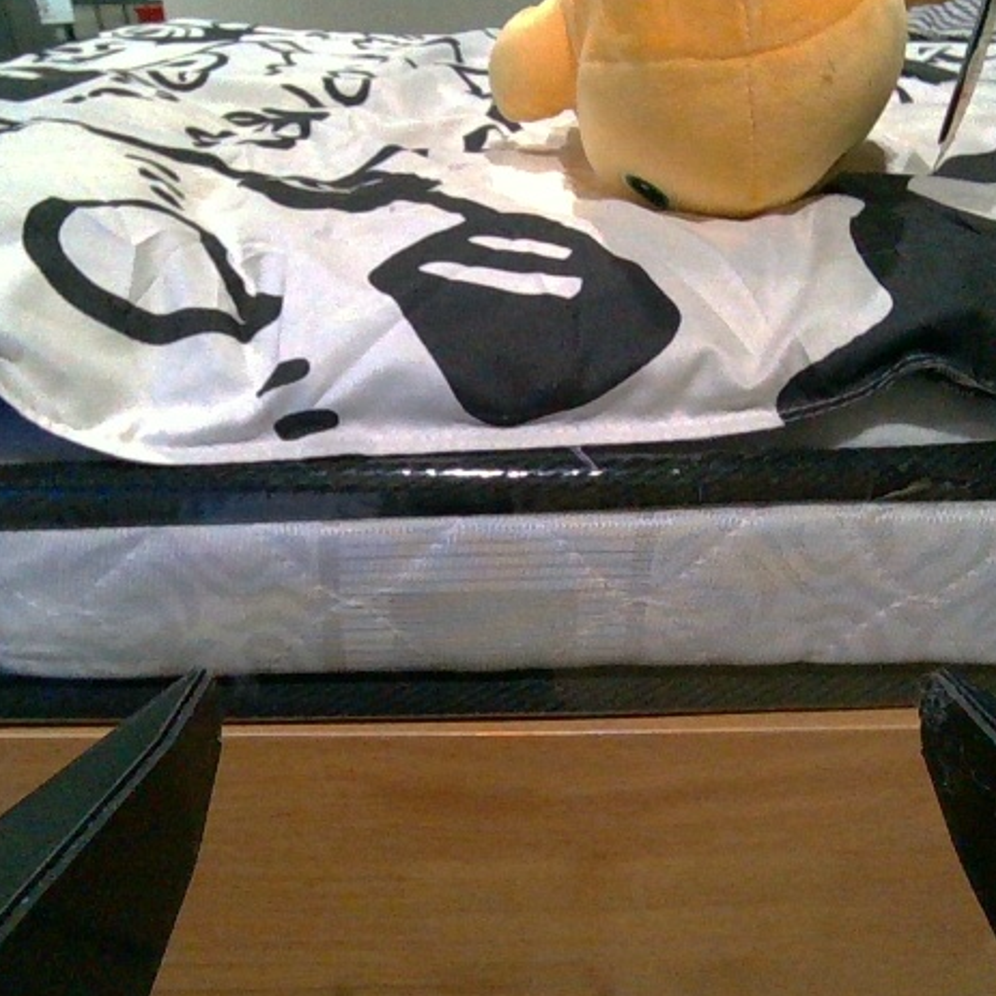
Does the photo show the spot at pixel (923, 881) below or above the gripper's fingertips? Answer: below
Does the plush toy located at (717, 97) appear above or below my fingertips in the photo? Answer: above
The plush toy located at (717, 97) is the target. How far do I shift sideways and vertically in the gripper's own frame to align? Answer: 5.5 centimetres right / 5.0 centimetres up
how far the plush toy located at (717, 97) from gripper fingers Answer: 20.9 centimetres
